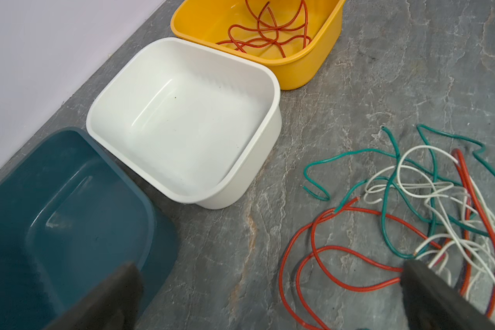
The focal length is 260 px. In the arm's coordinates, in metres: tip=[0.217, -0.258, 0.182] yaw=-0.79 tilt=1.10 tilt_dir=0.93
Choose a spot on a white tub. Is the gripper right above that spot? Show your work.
White tub: at (186, 116)
Where the gripper would land: (318, 308)
Gap right in the picture ≈ -0.158 m
Gap up in the picture ≈ 0.221 m
Picture right, in the arm's axes = (cos(yaw), sin(yaw)) = (cos(-0.79), sin(-0.79)) = (0.704, -0.710)
Picture up, in the arm's axes = (-sin(yaw), cos(yaw)) = (0.710, 0.704)
Move = gap right × picture right + gap up × picture up = -0.158 × (0.704, -0.710) + 0.221 × (0.710, 0.704) = (0.046, 0.268) m
Target = tip + move = (0.217, -0.258) + (0.046, 0.268) = (0.263, 0.010) m
Distance to move = √(0.046² + 0.268²) = 0.272 m
Lined up (within 0.02 m)? 0.272 ≥ 0.02, so no
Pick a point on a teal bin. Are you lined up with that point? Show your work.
Teal bin: at (67, 218)
Where the gripper would land: (318, 308)
Gap right in the picture ≈ -0.314 m
Gap up in the picture ≈ 0.100 m
Picture right, in the arm's axes = (cos(yaw), sin(yaw)) = (cos(-0.79), sin(-0.79)) = (0.704, -0.710)
Picture up, in the arm's axes = (-sin(yaw), cos(yaw)) = (0.710, 0.704)
Move = gap right × picture right + gap up × picture up = -0.314 × (0.704, -0.710) + 0.100 × (0.710, 0.704) = (-0.150, 0.293) m
Target = tip + move = (0.217, -0.258) + (-0.150, 0.293) = (0.067, 0.035) m
Distance to move = √((-0.150)² + 0.293²) = 0.329 m
Lined up (within 0.02 m)? 0.329 ≥ 0.02, so no
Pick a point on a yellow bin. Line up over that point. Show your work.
Yellow bin: at (212, 9)
Where the gripper would land: (318, 308)
Gap right in the picture ≈ -0.124 m
Gap up in the picture ≈ 0.407 m
Picture right, in the arm's axes = (cos(yaw), sin(yaw)) = (cos(-0.79), sin(-0.79)) = (0.704, -0.710)
Picture up, in the arm's axes = (-sin(yaw), cos(yaw)) = (0.710, 0.704)
Move = gap right × picture right + gap up × picture up = -0.124 × (0.704, -0.710) + 0.407 × (0.710, 0.704) = (0.202, 0.375) m
Target = tip + move = (0.217, -0.258) + (0.202, 0.375) = (0.419, 0.117) m
Distance to move = √(0.202² + 0.375²) = 0.426 m
Lined up already (within 0.02 m)? 0.426 ≥ 0.02, so no
